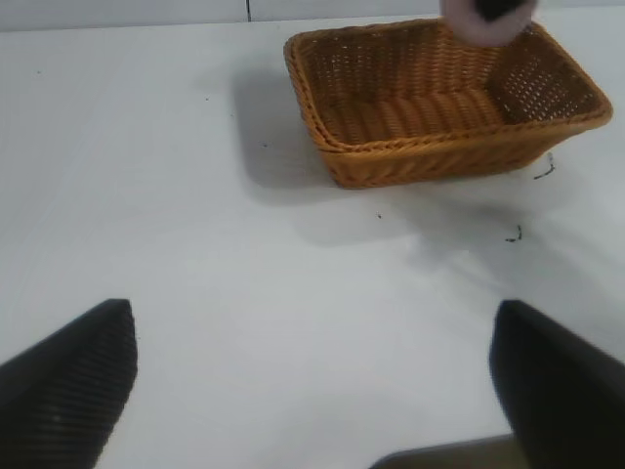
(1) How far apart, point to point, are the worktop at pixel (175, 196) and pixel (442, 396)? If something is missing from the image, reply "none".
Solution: approx. 27 cm
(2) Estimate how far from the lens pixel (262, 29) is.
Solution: approx. 61 cm
